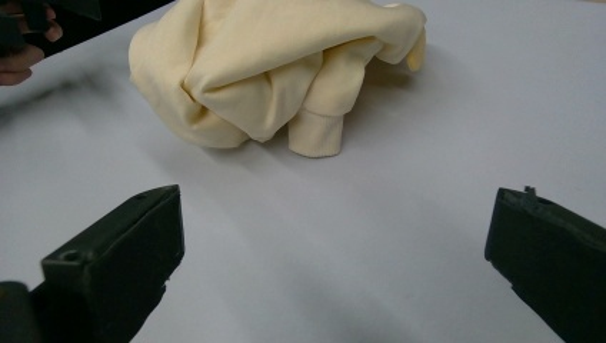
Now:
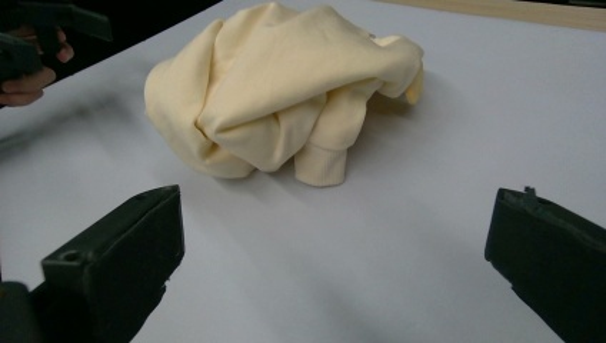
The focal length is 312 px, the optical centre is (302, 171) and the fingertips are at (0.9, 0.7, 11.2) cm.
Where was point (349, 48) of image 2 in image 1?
[347, 4]
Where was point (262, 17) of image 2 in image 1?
out of view
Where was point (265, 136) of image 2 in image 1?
[256, 98]
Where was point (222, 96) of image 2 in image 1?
[210, 54]
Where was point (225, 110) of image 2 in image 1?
[213, 68]
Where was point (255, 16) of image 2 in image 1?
out of view
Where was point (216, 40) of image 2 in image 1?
[206, 0]
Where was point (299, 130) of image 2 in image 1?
[293, 94]
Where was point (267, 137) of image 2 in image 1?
[259, 100]
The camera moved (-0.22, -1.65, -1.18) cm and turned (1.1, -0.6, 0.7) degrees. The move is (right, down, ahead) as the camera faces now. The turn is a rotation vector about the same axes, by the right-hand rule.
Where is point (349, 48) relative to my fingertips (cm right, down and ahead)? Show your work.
In image 1: (347, 4)
Lens distortion: small
Without the rotation = (347, 4) rotated by (-1.1, 0.6, -0.7) degrees = (348, 11)
Shift in y = 11 - 48 = -37 px
Pixels from centre = 11 - 171 = -160 px
Depth = (focal length * move down - pixels from centre * move ahead) / shift = (312 * (-1.65) - (-160) * (-1.18)) / (-37) = (-514.8 - 188.8) / (-37) = -703.6 / (-37) = 19.0 cm
Right of the camera = (x - centre x) * depth / focal length = (349 - 302) * 19.0 / 312 = 2.9 cm
Down from the camera = (y - centre y) * depth / focal length = (48 - 171) * 19.0 / 312 = -7.5 cm
From the fingertips = (right, down, depth) - fingertips = (2.9, -7.5, 19.0) - (0.9, 0.7, 11.2) = (2.0, -8.2, 7.8) cm
If I closed now, would that point be between the fingertips? no
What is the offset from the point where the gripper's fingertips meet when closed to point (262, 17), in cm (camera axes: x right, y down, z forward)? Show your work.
In image 1: out of view, so can't triangulate
Depth by eye: about 21.8 cm
Right of the camera = (x - centre x) * depth / focal length = (262 - 302) * 21.8 / 312 = -2.8 cm
Down from the camera = (y - centre y) * depth / focal length = (17 - 171) * 21.8 / 312 = -10.8 cm
From the fingertips = (right, down, depth) - fingertips = (-2.8, -10.8, 21.8) - (0.9, 0.7, 11.2) = (-3.7, -11.5, 10.6) cm
If I closed now, would that point be between the fingertips? no
